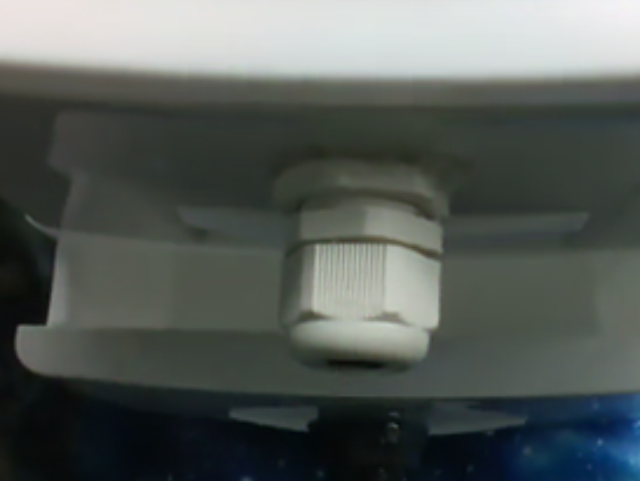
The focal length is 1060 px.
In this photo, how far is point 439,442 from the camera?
1.095ft

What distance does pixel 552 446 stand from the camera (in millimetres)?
331

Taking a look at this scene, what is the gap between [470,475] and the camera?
0.331 metres

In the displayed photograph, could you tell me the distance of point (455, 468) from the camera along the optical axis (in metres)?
0.331

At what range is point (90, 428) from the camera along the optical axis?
0.348m

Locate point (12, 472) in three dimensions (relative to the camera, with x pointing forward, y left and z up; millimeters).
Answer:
(347, 98, -75)

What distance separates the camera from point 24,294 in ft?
1.189

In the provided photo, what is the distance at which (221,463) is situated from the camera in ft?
1.119

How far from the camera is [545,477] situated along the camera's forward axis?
329mm
